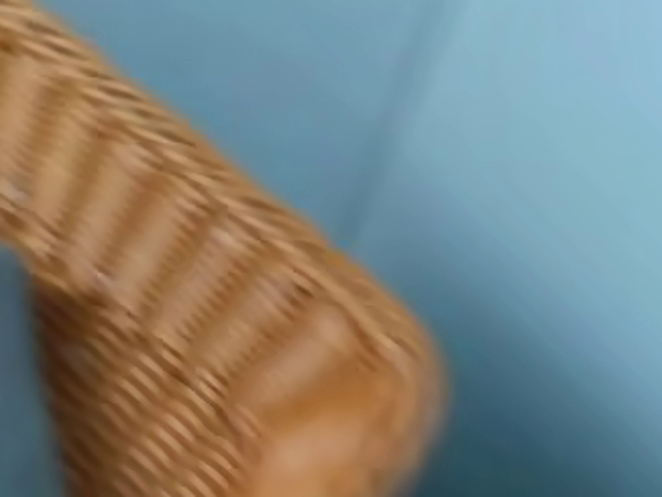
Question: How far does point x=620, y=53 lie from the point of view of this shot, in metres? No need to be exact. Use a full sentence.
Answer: The range from the camera to point x=620, y=53 is 0.37m.

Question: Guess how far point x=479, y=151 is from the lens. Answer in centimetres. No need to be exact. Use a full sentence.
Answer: From where the picture was taken, point x=479, y=151 is about 45cm away.

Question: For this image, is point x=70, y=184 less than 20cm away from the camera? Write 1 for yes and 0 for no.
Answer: 0

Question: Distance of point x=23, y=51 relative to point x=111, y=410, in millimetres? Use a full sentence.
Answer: distance from point x=111, y=410 to point x=23, y=51 is roughly 137mm

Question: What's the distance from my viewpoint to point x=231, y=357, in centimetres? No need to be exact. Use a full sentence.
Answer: The depth of point x=231, y=357 is 46cm.

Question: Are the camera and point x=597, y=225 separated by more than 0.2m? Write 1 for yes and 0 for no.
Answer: 1

